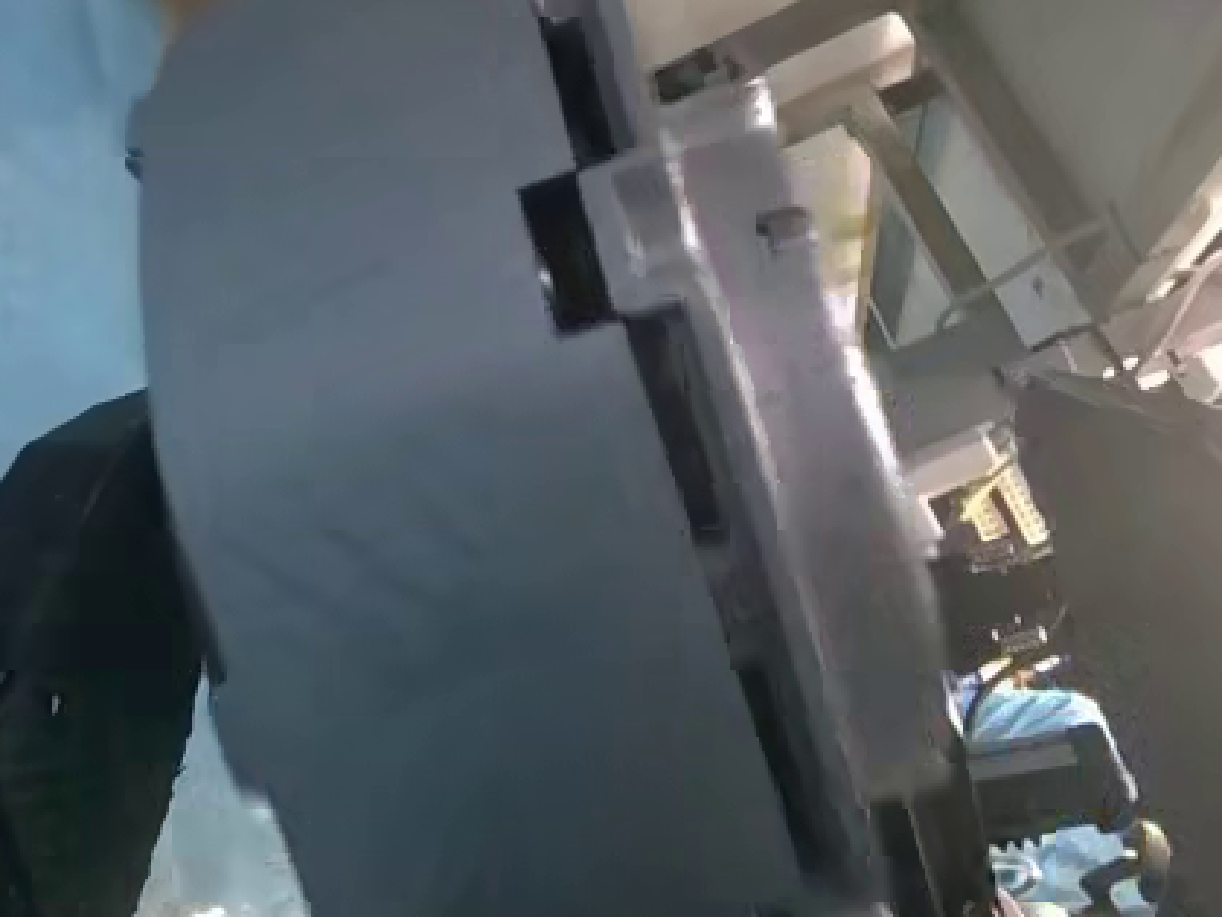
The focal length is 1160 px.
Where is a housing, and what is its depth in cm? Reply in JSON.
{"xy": [443, 563], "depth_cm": 6.4}
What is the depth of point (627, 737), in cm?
6.3
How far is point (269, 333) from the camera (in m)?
0.067
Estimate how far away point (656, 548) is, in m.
0.063
